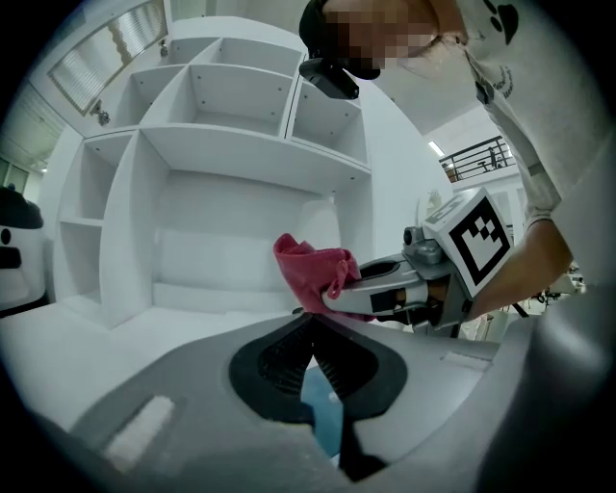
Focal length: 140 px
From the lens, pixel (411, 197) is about 897 millimetres away.
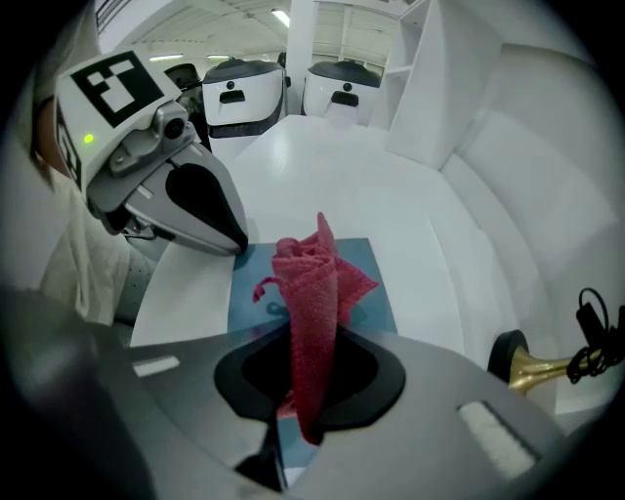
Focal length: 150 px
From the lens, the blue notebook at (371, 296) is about 134 millimetres away.
